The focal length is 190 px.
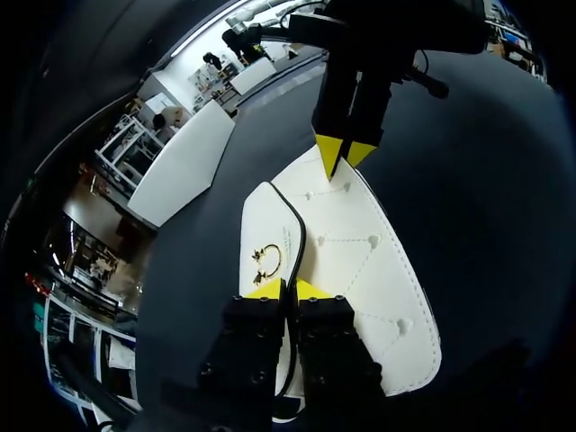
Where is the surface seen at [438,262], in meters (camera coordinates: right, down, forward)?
(0.125, 0.040, 0.118)

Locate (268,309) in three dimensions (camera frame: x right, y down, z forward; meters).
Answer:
(-0.009, 0.043, 0.079)

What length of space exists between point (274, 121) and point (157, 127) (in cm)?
416.2

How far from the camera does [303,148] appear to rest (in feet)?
1.032

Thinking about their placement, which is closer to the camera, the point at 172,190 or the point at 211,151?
the point at 172,190

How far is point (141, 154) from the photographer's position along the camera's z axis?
2.856 m

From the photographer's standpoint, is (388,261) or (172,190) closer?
(388,261)

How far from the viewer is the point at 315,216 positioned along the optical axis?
14.3 centimetres

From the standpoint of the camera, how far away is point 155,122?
303.4 centimetres

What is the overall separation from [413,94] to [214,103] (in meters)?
0.666

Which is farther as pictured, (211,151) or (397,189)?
(211,151)

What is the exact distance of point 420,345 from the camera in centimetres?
5.6

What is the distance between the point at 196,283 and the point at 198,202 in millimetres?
235

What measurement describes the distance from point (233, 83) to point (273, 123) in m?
1.129

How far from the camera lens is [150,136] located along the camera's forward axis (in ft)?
9.899

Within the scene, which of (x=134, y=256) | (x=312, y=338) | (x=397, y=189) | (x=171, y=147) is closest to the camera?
(x=312, y=338)

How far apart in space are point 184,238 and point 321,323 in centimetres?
39.5

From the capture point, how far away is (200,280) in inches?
10.73

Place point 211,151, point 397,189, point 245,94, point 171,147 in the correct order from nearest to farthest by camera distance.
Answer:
point 397,189, point 171,147, point 211,151, point 245,94

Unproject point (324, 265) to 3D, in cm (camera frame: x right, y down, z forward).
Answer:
(2.4, 3.3, 11.8)

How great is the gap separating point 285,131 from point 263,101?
44.2 centimetres

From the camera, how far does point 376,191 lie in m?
0.191

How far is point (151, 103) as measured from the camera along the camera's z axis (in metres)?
3.008
